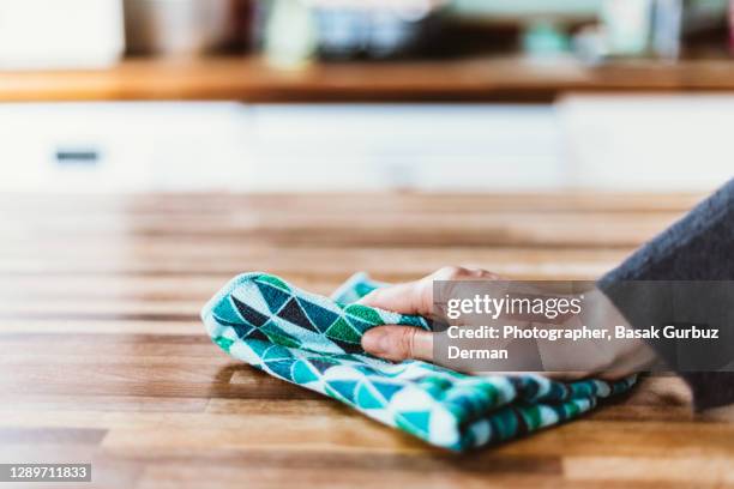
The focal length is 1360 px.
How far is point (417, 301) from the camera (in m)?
0.777
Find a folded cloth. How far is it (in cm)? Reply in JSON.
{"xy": [374, 381], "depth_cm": 70.9}
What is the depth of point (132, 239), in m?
1.051
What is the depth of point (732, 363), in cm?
74.5
